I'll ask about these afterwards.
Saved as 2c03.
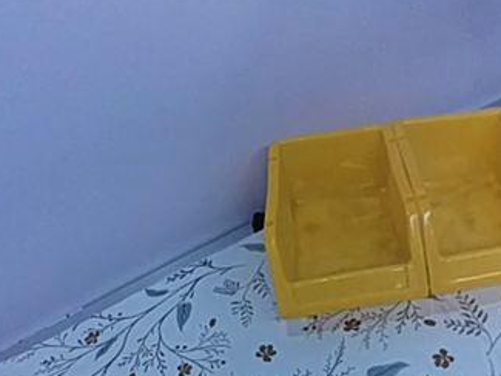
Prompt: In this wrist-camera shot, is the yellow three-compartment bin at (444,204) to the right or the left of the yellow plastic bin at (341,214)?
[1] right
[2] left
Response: [1] right

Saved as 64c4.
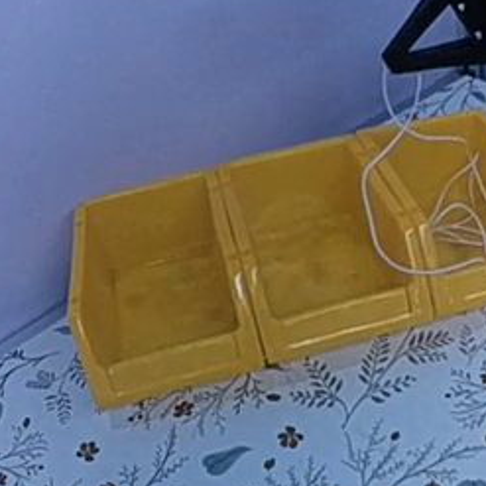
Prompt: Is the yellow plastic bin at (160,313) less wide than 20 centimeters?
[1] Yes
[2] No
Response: [1] Yes

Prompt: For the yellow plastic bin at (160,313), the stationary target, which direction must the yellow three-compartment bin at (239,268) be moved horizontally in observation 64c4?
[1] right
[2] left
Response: [2] left

